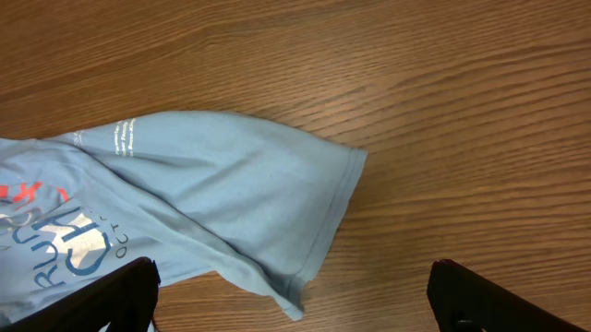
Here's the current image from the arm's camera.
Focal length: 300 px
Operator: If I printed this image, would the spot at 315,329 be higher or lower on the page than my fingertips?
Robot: Lower
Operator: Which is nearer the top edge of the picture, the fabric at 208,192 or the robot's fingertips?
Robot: The fabric at 208,192
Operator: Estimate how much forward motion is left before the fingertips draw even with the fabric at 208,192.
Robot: 21.3 cm
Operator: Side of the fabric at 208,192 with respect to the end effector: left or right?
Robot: Left
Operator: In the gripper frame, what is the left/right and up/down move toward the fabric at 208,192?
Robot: 9.4 cm to the left and 9.2 cm down
